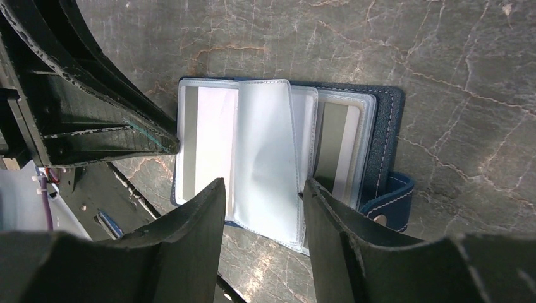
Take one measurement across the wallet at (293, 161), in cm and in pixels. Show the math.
True span ≈ 9.9 cm
Edges: (288, 247), (299, 82)
Span in pixels = √((299 − 288)² + (247 − 82)²) = 165 px
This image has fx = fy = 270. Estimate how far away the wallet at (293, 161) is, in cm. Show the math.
Depth = focal length × true span / span in pixels = 270 × 9.9 / 165 = 16.2 cm
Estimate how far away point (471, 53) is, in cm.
11.2
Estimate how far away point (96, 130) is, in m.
0.175
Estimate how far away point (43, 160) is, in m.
0.170
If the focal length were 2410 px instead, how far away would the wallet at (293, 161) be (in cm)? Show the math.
Depth = focal length × true span / span in pixels = 2410 × 9.9 / 165 = 144.6 cm
